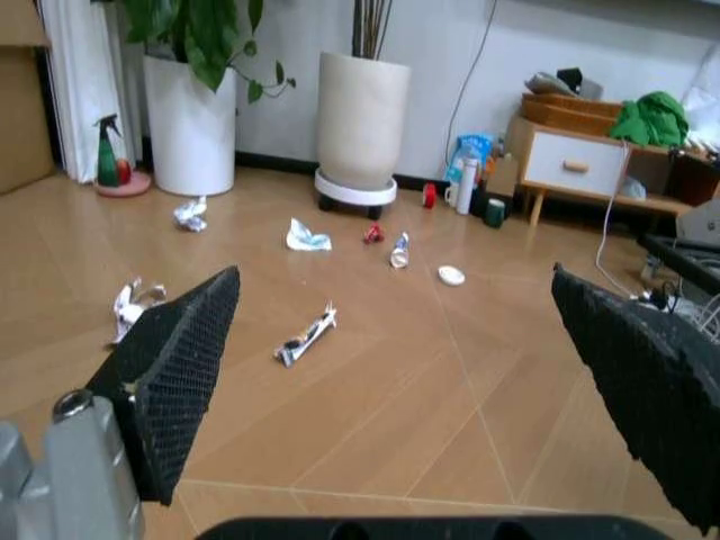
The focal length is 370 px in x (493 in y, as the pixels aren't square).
camera to the surface at (55,380) distance pls
(in feet) Number only.
2.4
Tell me how far into the scene the bottle @ (399,252) sits, measured from the camera. (in feet) Number only.
4.3
Report the depth difference of the surface at (521,68) with respect to the twisted wrapper @ (307,336). (in feet) Number only.
3.4
the surface at (83,174) further than 3 feet from cam
(yes/no)
yes
The surface at (548,150) — depth, in feet? Number only.
5.8
I'm trying to figure out if the surface at (104,287) or the surface at (492,82) is closer to the camera. Which?
surface at (104,287)
Could you estimate how far the surface at (149,109) is from the camera, in feet? Number only.
5.0
what's the real distance the surface at (104,287) to the surface at (521,68)
(in feet) Number only.
6.7
